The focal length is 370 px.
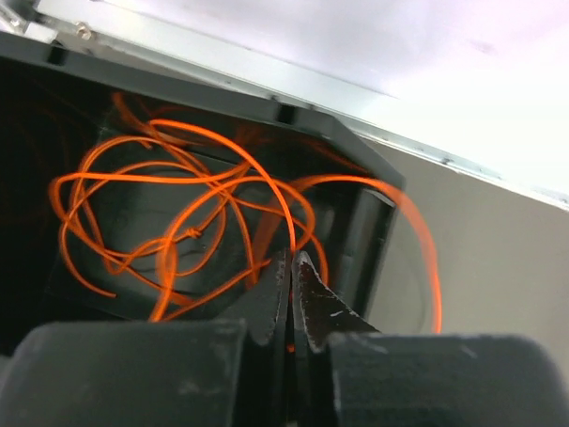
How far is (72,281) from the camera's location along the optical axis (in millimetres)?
207

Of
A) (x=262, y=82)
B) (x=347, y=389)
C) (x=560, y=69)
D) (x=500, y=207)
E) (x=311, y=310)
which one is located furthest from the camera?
(x=262, y=82)

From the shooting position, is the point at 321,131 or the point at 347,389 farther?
the point at 321,131

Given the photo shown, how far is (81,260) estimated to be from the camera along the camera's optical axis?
0.208m

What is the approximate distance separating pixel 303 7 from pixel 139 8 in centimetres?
12.3

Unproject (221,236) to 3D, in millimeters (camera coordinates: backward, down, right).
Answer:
(-204, 13, -35)

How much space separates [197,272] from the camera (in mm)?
204

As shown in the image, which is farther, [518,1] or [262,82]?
[262,82]

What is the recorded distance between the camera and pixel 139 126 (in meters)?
0.194

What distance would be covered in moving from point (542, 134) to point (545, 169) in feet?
0.070

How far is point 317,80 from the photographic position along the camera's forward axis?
22.7cm

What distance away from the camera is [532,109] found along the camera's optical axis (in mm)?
183

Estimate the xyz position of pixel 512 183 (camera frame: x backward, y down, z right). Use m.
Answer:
(-0.209, -0.017, 0.132)

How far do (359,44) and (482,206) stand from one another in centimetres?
11.0

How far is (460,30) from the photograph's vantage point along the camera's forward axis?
15.3 centimetres

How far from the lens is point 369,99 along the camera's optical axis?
22.3cm

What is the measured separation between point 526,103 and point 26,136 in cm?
24.0

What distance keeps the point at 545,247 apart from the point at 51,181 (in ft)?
0.872

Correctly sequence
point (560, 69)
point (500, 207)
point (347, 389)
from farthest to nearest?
point (500, 207) → point (560, 69) → point (347, 389)

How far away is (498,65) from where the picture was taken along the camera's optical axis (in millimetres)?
163

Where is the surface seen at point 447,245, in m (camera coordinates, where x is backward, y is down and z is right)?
(-0.199, 0.017, 0.089)

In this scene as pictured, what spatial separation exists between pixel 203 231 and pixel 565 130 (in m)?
0.201

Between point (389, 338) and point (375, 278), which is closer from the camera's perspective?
point (389, 338)
